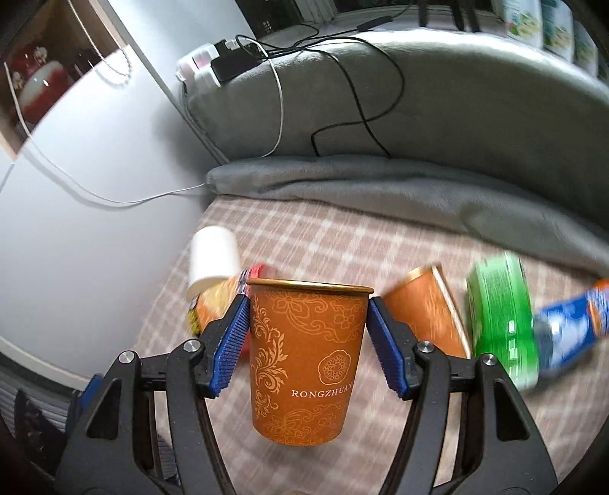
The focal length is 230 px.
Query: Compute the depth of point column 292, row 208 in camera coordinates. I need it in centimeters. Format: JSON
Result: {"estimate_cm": 34.6}
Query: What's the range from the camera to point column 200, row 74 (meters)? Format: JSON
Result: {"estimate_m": 0.249}
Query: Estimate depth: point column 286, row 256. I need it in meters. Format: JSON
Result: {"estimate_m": 0.304}
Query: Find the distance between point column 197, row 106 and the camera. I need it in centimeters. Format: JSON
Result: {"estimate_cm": 33.4}
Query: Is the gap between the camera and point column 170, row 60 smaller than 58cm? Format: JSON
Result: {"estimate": true}
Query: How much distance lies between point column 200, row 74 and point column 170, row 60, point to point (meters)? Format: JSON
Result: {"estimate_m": 0.179}
